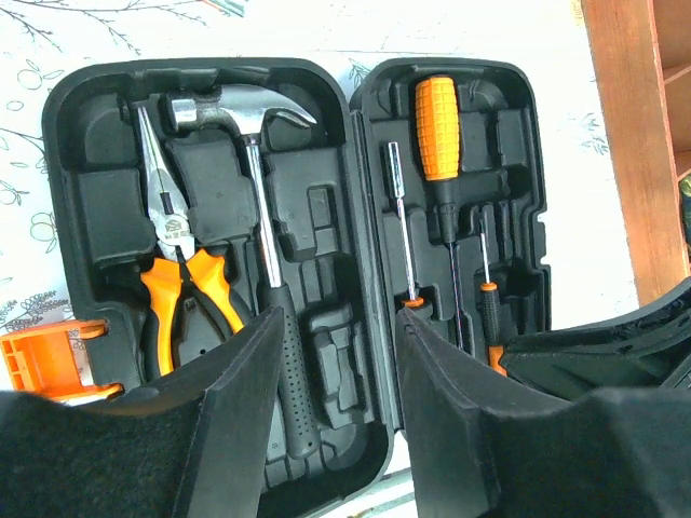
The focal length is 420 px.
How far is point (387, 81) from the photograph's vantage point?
0.258 metres

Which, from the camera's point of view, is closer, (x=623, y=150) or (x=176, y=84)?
(x=176, y=84)

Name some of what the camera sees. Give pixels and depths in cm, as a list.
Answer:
- orange latch (43, 356): 19.6 cm
- orange-handled pliers (173, 259): 20.2 cm
- black tool case (324, 216): 23.6 cm
- hammer (257, 183): 21.6 cm

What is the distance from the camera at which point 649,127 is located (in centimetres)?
35.4

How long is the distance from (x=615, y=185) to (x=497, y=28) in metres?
0.197

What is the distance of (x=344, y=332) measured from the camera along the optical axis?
24.8 cm

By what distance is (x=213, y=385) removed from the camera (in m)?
0.080

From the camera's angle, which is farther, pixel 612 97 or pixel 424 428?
pixel 612 97

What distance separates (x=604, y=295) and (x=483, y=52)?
0.259 metres

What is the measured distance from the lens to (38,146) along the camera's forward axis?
0.626 feet

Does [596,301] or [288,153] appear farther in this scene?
[596,301]

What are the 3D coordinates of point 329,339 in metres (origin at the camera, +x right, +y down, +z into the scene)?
(-0.011, 0.043, 0.244)

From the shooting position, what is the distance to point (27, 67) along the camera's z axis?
186 millimetres

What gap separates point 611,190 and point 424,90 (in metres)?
0.249

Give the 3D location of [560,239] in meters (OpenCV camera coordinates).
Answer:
(0.187, -0.023, 0.367)

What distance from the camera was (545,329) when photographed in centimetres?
32.1

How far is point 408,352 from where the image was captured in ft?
0.403

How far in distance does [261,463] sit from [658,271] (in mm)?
438
